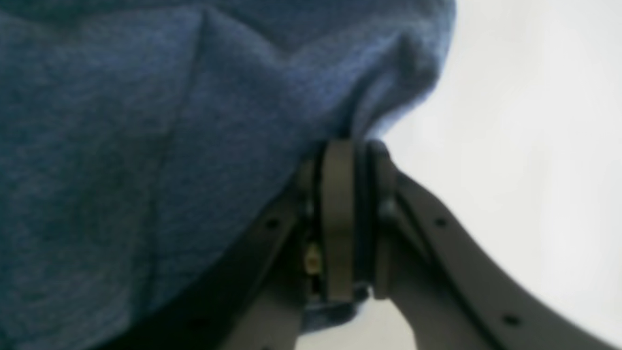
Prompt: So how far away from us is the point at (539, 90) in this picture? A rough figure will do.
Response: 105 mm

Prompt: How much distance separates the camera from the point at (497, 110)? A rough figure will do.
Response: 107 mm

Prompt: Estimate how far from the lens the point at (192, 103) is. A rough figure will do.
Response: 122 mm

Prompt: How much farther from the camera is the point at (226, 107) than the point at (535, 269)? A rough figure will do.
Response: 23 mm

